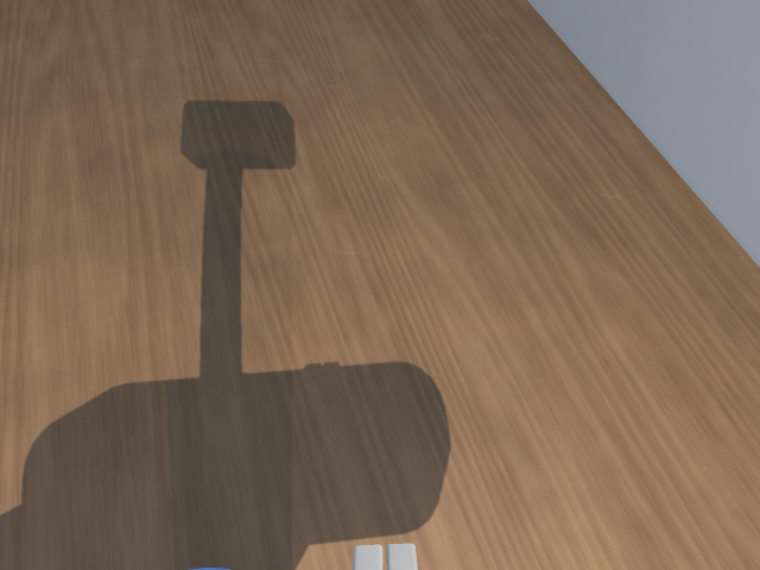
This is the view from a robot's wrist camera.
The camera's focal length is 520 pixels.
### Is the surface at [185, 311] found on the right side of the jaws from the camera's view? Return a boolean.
false

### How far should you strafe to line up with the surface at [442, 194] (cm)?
right 5 cm

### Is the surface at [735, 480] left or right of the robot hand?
right

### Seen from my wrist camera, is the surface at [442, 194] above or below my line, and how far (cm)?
up 7 cm

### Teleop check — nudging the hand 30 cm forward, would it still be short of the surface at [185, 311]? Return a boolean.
false

